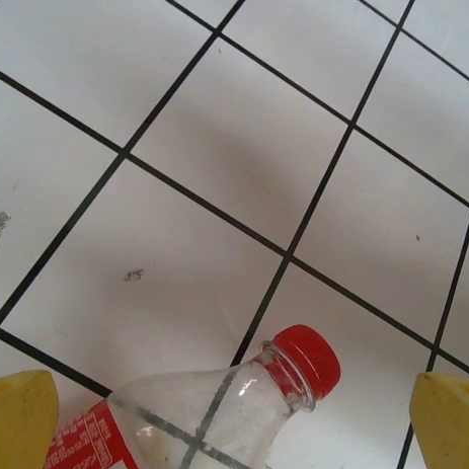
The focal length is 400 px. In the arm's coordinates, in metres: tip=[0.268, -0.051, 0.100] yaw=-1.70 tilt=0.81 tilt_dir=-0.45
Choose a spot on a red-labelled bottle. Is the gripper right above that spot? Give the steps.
Red-labelled bottle: at (200, 415)
Going straight down, the gripper lands at: (167, 380)
Error right in the image ≈ 0.015 m
Error up in the image ≈ -0.015 m
Image right, in the arm's axes = (cos(yaw), sin(yaw)) = (cos(-1.70), sin(-1.70)) = (-0.129, -0.992)
Image up, in the arm's axes = (-sin(yaw), cos(yaw)) = (0.992, -0.129)
Move = error right * image right + error up * image up = 0.015 * (-0.129, -0.992) + (-0.015) * (0.992, -0.129) = (-0.017, -0.013) m
New position = tip + move = (0.268, -0.051) + (-0.017, -0.013) = (0.251, -0.064) m
Length of the move = sqrt((-0.017)^2 + (-0.013)^2) = 0.021 m
Lined up (within 0.02 m)? 0.021 >= 0.02, so no
